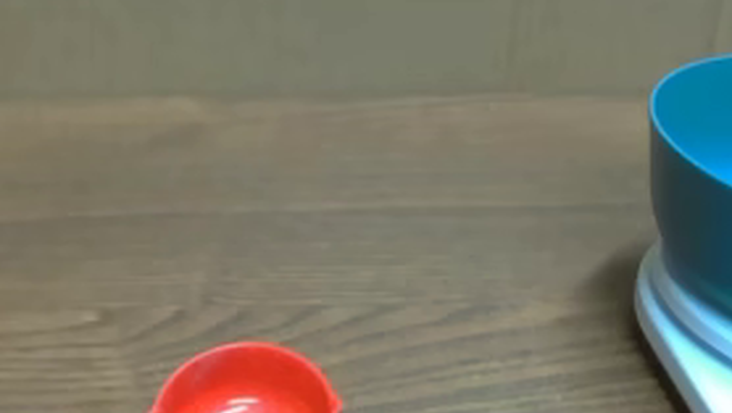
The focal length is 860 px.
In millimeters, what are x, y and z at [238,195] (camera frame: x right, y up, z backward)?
(-73, 6, -481)

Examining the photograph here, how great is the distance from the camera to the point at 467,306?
40.1cm

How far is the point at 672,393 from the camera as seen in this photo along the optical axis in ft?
1.17

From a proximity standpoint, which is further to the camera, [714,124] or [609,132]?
[609,132]

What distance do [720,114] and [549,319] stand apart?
0.407ft

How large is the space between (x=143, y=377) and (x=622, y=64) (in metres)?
0.43

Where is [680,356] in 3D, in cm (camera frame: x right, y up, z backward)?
(12.4, -5.9, -34.4)

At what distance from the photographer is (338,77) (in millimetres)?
610

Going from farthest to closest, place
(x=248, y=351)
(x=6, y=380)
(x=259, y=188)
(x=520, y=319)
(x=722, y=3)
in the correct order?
1. (x=722, y=3)
2. (x=259, y=188)
3. (x=520, y=319)
4. (x=6, y=380)
5. (x=248, y=351)

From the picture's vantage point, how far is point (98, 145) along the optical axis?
0.53m

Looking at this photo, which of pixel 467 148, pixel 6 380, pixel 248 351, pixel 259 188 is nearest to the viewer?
pixel 248 351

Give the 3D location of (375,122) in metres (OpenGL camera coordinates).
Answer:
(0.005, 0.056, -0.569)

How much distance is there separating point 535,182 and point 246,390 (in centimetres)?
24.7

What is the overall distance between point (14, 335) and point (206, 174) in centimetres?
16.3

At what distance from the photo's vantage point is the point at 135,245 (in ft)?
1.43

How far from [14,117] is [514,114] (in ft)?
1.11

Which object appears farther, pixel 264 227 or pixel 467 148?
pixel 467 148

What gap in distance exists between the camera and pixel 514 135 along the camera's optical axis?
55.8 cm

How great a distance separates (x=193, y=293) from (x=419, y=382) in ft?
0.39

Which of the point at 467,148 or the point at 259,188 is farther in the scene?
the point at 467,148

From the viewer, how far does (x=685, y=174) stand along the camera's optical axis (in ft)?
1.04

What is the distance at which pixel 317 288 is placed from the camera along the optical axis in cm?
40.9

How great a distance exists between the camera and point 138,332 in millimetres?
375
